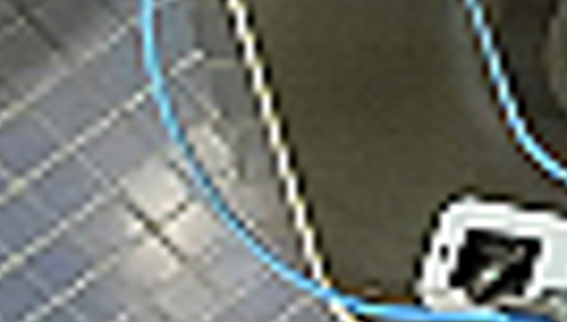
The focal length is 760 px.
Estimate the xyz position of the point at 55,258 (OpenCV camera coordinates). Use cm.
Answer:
(-19.9, 8.5, 70.9)

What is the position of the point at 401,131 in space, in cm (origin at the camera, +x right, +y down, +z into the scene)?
(5.1, -1.3, 32.0)

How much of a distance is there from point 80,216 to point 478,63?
46.9 cm

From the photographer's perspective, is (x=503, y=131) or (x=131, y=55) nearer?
(x=503, y=131)

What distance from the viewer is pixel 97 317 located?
0.739 m

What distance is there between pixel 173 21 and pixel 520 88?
1.266 ft

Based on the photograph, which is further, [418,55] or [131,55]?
[131,55]

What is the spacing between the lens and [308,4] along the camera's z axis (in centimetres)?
29.7

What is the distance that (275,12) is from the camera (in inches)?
11.65

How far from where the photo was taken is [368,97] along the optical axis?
31.3 centimetres

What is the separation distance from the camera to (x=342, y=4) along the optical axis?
29.8cm

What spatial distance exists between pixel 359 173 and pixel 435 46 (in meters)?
0.063

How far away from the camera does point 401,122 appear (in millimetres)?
319

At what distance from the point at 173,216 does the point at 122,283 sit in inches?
3.19

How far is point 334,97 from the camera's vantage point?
0.311m

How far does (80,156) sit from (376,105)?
0.416 metres

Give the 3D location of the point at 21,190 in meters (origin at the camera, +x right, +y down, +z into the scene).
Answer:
(-0.219, 0.024, 0.678)

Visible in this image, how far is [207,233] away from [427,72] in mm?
441

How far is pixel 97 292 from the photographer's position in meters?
0.729

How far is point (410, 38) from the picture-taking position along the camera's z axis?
1.008 ft
